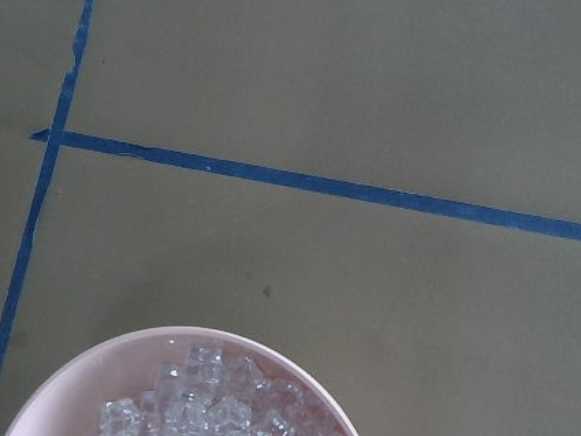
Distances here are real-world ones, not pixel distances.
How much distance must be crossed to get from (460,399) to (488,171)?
0.139 metres

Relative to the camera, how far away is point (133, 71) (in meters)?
0.442

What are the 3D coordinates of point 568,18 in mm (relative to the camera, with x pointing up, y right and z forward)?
(125, 174, 383)

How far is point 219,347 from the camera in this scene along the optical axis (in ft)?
1.132

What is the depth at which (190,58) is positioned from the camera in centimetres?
43.4

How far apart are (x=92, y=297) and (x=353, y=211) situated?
7.19 inches

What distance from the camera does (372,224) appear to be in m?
0.396

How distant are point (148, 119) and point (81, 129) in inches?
1.92

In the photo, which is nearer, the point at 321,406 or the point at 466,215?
the point at 321,406

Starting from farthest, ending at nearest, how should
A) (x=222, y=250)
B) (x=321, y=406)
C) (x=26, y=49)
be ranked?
(x=26, y=49)
(x=222, y=250)
(x=321, y=406)

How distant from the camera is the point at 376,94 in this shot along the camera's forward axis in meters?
0.404

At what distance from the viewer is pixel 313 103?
0.412m

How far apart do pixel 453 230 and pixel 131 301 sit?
213mm

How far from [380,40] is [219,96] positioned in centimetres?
11.4

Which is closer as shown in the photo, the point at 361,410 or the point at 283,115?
the point at 361,410

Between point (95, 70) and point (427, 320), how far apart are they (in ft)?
0.927

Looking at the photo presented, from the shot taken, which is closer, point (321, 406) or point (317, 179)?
point (321, 406)

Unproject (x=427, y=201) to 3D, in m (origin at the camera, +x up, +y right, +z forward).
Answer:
(0.010, 0.085, 0.390)

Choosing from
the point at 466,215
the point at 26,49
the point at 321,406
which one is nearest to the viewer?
the point at 321,406

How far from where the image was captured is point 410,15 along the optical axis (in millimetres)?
404

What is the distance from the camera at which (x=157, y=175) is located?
16.93 inches

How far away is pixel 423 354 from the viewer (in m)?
0.381

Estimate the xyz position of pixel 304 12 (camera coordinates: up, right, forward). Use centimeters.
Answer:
(13.8, 0.9, 42.0)
